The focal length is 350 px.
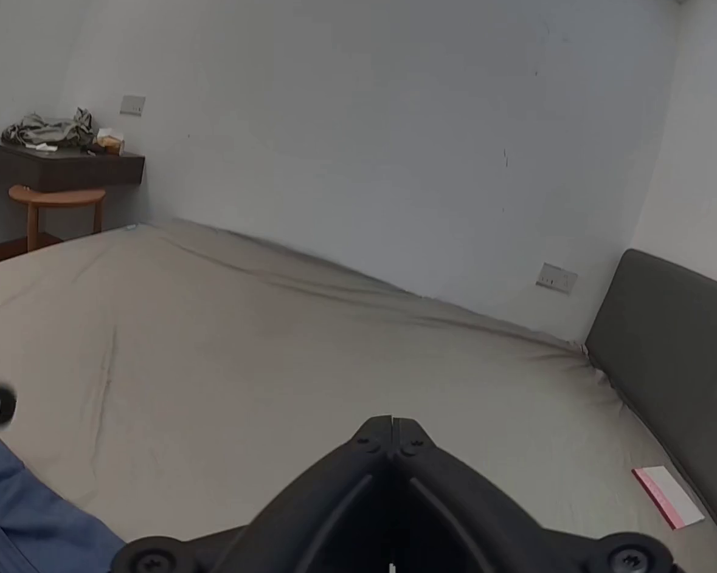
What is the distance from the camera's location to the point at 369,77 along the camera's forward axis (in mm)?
1212

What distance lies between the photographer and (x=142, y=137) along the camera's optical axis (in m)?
1.436

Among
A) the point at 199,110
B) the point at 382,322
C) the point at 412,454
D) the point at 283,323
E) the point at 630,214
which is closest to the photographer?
the point at 412,454

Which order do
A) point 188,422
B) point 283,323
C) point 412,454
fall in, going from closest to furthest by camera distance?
point 412,454
point 188,422
point 283,323

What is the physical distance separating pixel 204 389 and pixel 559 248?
4.476 feet

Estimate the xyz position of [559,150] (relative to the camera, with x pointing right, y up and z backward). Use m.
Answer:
(0.799, 0.547, -1.166)

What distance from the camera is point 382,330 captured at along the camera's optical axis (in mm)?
1018

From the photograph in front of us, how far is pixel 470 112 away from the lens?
1.189 m

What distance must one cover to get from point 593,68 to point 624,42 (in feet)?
0.825

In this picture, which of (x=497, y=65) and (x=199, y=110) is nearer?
(x=497, y=65)

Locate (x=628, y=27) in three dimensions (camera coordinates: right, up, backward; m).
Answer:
(1.175, 1.165, -0.918)

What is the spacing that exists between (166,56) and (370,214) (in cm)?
131.1

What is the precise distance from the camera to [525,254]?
1312 millimetres

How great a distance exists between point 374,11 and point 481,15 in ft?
1.438

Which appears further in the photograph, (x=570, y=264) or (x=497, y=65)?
(x=570, y=264)

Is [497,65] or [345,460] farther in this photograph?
[497,65]

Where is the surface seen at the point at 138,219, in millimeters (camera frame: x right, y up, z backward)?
(-1155, 340, -1566)

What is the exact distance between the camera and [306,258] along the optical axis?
4.663 feet

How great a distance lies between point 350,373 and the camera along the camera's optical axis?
2.507 feet

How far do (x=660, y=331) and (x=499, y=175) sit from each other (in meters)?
0.841

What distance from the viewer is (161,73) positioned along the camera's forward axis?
52.25 inches

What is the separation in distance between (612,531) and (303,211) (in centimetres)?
144.0

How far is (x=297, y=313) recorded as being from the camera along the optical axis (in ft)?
3.179
